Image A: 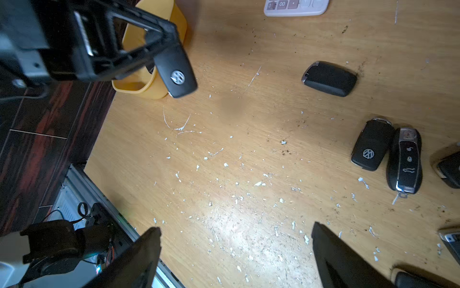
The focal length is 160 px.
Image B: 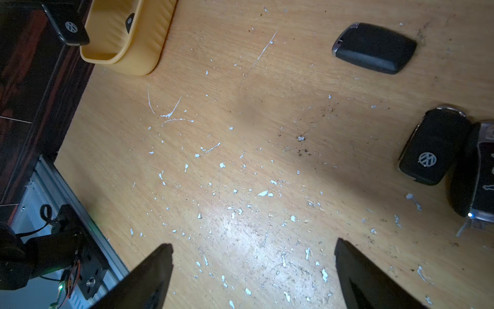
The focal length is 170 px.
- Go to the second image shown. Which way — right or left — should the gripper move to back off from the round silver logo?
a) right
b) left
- b) left
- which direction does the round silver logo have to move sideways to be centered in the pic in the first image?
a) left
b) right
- a) left
